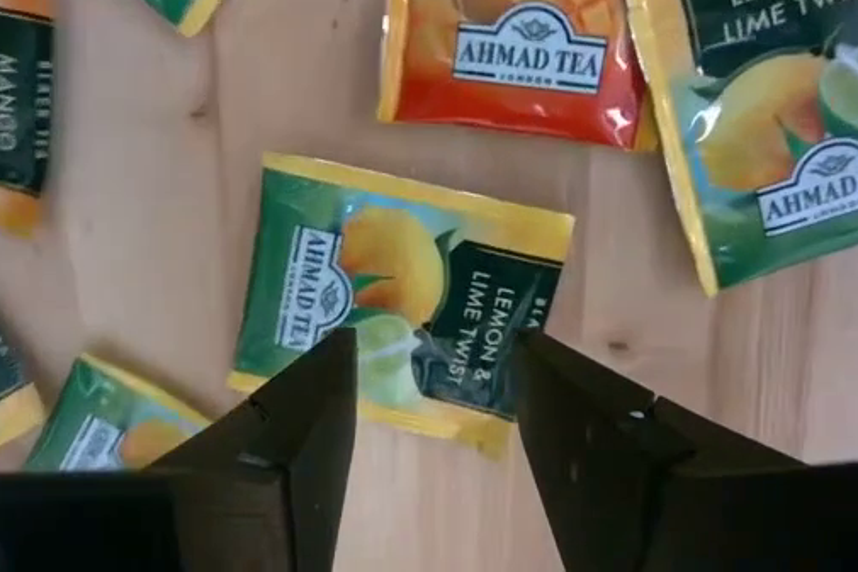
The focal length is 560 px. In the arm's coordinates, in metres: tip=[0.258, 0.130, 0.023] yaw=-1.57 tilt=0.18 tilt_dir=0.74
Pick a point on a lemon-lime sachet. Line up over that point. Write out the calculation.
Lemon-lime sachet: pixel (400, 306)
Spot straight below the gripper: (450, 310)
Offset right in the picture ~ -0.012 m
Offset up in the picture ~ 0.000 m
Picture right, in the arm's axes = (cos(yaw), sin(yaw)) = (cos(-1.57), sin(-1.57)) = (0.001, -1.000)
Picture up, in the arm's axes = (-sin(yaw), cos(yaw)) = (1.000, 0.001)
Move = offset right * picture right + offset up * picture up = -0.012 * (0.001, -1.000) + 0.000 * (1.000, 0.001) = (0.000, 0.012) m
Target = tip + move = (0.258, 0.130) + (0.000, 0.012) = (0.258, 0.142) m
Distance to move = sqrt(0.000**2 + 0.012**2) = 0.012 m
Already lined up (within 0.02 m)? 0.012 < 0.02, so yes
